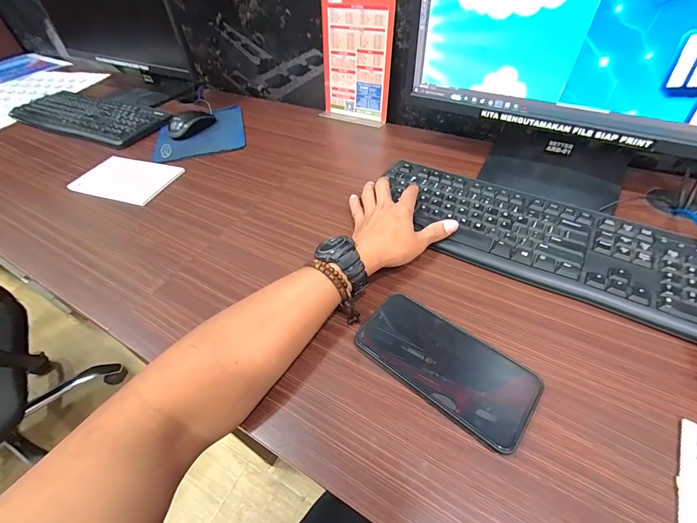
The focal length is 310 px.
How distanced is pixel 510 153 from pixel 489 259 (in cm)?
25.0

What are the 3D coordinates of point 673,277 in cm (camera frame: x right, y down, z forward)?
(34.6, 1.7, 33.4)

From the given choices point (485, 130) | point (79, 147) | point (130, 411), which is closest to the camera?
point (130, 411)

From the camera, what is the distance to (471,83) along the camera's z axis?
0.474 m

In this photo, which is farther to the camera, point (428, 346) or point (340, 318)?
point (340, 318)

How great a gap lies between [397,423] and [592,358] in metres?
0.200

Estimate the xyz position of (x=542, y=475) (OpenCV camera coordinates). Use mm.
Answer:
(151, 167, 244)

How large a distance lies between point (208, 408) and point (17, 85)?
1.378m

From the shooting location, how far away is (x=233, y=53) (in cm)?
79.8

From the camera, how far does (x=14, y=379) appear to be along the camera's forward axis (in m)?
0.742

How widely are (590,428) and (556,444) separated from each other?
1.37 inches

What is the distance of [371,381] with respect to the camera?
299 mm

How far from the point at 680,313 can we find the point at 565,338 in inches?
4.39

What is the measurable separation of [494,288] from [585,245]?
12.3 cm

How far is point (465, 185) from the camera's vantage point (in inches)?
18.37

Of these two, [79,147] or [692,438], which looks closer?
[692,438]

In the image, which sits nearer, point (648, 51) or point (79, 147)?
point (648, 51)

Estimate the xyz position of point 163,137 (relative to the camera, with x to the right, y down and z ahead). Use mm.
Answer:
(-387, -260, 658)

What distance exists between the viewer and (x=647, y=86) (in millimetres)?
372

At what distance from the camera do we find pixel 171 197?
557 millimetres

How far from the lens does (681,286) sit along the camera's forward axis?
0.326m

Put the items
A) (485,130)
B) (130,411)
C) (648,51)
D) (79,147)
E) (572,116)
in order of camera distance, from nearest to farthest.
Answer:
(130,411)
(648,51)
(572,116)
(485,130)
(79,147)

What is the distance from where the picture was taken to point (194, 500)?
856 mm
